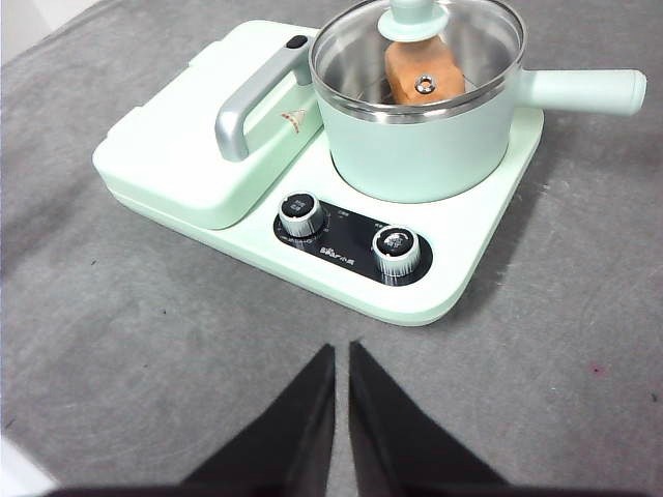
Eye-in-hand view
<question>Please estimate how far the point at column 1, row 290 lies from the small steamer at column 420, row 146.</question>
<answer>43.3 cm</answer>
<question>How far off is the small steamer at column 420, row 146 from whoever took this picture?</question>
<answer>32.4 cm</answer>
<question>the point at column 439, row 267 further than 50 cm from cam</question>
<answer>Nope</answer>
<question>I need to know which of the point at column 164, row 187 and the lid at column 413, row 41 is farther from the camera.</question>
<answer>The point at column 164, row 187</answer>
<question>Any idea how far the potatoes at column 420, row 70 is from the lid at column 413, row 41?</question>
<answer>1.9 cm</answer>
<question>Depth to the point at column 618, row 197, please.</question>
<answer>41.0 cm</answer>
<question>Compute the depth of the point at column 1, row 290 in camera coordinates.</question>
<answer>46.6 cm</answer>
